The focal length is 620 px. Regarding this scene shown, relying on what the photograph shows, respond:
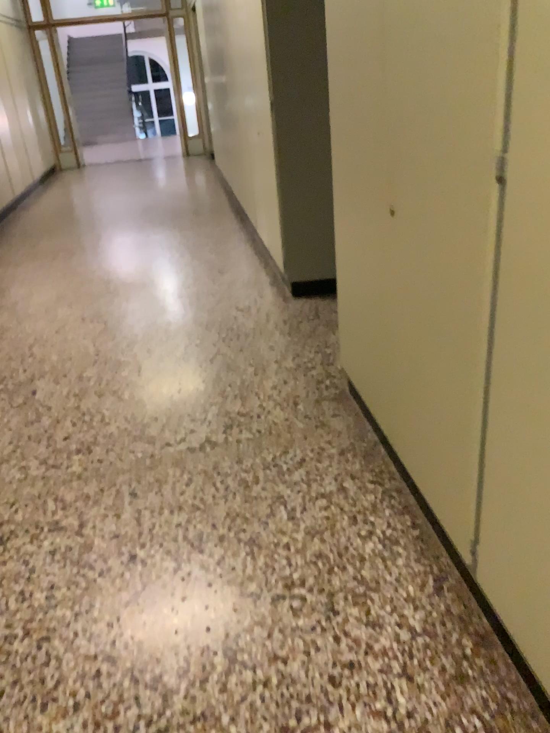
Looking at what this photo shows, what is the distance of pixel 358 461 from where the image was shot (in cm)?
231

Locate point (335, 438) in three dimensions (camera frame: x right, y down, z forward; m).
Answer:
(0.25, 0.32, 2.46)

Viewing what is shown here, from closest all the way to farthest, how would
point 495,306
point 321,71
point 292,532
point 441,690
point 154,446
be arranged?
point 495,306 < point 441,690 < point 292,532 < point 154,446 < point 321,71

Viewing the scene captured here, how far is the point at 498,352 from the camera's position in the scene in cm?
125

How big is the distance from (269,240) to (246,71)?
4.13 feet

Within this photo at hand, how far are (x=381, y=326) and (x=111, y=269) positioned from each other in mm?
3346

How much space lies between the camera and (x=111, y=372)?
3.21 m

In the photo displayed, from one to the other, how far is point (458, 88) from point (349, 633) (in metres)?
1.33

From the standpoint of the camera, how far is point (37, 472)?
2449 mm

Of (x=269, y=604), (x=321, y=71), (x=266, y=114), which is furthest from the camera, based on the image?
(x=266, y=114)

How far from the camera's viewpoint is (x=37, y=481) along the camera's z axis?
7.85 feet

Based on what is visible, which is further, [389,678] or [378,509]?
[378,509]

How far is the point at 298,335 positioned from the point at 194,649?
2.04 m

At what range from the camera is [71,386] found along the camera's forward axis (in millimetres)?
3109

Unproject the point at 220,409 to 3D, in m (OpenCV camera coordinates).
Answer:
(-0.24, 0.23, 2.76)

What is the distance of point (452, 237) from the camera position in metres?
1.39

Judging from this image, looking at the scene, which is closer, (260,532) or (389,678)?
(389,678)

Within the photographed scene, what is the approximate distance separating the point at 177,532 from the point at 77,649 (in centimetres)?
48

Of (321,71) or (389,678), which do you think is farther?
(321,71)

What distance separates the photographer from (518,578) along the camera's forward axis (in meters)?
1.30

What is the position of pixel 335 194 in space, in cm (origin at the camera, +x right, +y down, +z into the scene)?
(21, -56, 211)

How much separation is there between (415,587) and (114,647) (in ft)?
2.76

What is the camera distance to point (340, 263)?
2.20 meters
